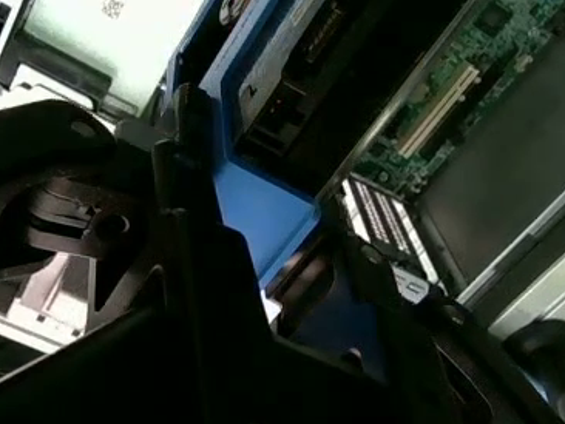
distance from camera to the blue rail at (243, 212): 137 mm
range offset pixel (270, 275) behind pixel (5, 147): 53 mm
3D distance between pixel (5, 147) and the blue rail at (243, 212): 60 mm
sensor-to-pixel (436, 302) distance: 130 mm
pixel (554, 53) distance from lens: 473 mm
true distance pixel (436, 302) to pixel (343, 25): 60 mm
depth to pixel (258, 366): 78 mm
